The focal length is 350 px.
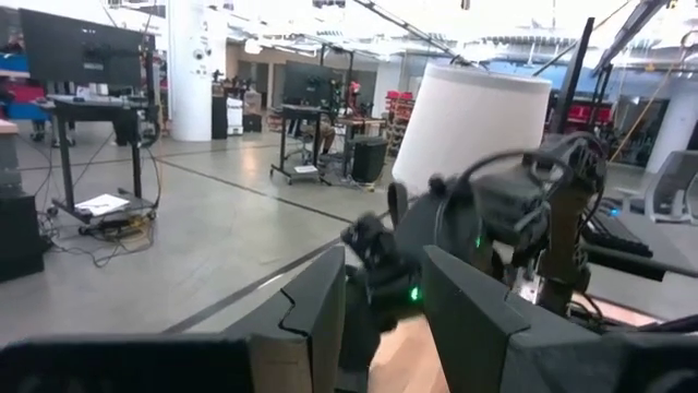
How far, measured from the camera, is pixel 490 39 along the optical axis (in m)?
5.062

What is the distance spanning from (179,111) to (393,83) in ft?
11.233

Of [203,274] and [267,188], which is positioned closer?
[203,274]

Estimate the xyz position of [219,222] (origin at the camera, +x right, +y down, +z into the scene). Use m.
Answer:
(-1.214, 0.204, 3.233)

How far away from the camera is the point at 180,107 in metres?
5.534

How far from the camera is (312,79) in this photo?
4.639m

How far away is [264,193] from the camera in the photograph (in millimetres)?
4084

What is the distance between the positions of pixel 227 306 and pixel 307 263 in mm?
732

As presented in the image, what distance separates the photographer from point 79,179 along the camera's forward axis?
3588 mm

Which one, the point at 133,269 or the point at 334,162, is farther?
the point at 334,162

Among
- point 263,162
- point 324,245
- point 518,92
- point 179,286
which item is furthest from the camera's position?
point 263,162

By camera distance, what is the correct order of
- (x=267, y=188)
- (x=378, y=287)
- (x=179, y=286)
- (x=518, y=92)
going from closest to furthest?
(x=378, y=287) < (x=518, y=92) < (x=179, y=286) < (x=267, y=188)

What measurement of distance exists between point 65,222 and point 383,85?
4443 millimetres

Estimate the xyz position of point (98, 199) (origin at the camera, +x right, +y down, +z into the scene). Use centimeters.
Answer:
(-215.2, -0.5, 297.0)

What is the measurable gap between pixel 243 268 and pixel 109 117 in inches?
58.91

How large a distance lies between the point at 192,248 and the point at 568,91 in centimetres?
259.7

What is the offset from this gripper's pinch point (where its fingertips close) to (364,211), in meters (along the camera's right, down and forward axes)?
(0.129, 0.107, 3.813)

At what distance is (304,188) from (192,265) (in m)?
2.150

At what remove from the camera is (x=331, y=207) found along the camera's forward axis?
3890 mm

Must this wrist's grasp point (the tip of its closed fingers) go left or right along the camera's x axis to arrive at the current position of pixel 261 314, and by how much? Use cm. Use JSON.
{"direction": "left", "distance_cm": 2.7}

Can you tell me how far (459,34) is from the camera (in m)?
5.120

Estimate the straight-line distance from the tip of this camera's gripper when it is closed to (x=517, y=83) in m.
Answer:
0.507

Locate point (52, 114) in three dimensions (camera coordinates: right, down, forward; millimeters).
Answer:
(-2097, -600, 2448)

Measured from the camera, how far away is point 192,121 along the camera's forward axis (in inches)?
223.27

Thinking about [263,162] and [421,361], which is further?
[263,162]

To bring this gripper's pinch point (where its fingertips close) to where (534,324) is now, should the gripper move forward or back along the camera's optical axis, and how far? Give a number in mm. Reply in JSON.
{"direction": "back", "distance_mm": 49}

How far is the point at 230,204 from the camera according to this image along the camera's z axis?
367.4 cm
